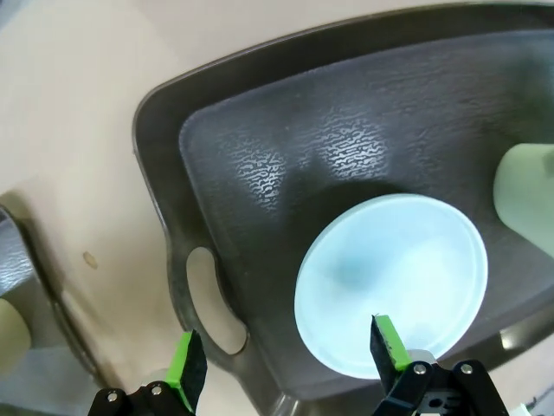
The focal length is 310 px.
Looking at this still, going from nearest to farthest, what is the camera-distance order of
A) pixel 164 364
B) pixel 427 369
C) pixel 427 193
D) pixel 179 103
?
pixel 427 369
pixel 179 103
pixel 427 193
pixel 164 364

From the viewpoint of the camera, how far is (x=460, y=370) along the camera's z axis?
97mm

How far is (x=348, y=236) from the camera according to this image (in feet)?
0.545

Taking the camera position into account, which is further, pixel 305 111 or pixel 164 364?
pixel 164 364

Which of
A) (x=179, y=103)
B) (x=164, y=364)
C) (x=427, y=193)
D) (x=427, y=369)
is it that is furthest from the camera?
(x=164, y=364)

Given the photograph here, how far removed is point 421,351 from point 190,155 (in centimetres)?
16.4

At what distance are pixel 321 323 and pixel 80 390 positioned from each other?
251 mm

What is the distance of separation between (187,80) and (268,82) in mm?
48

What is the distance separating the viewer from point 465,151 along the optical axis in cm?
19.0

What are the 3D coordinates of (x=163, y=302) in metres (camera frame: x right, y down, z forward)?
(-0.080, 0.063, 0.212)

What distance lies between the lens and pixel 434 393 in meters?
0.094

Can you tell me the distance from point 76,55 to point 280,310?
0.749ft

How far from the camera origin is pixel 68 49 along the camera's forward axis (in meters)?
0.162

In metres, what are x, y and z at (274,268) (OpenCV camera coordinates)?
(0.001, 0.035, 0.206)

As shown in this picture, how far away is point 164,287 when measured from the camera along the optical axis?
20.9cm

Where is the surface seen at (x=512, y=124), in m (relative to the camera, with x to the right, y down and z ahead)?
(0.184, -0.069, 0.185)

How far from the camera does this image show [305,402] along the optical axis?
0.238 metres

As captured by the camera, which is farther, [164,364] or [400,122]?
[164,364]

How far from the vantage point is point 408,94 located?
17.9cm

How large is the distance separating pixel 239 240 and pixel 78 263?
12.5 cm

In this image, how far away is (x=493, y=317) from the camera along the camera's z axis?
0.229 metres

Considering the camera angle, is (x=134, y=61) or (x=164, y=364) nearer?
(x=134, y=61)

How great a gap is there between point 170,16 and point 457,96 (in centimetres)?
19.7
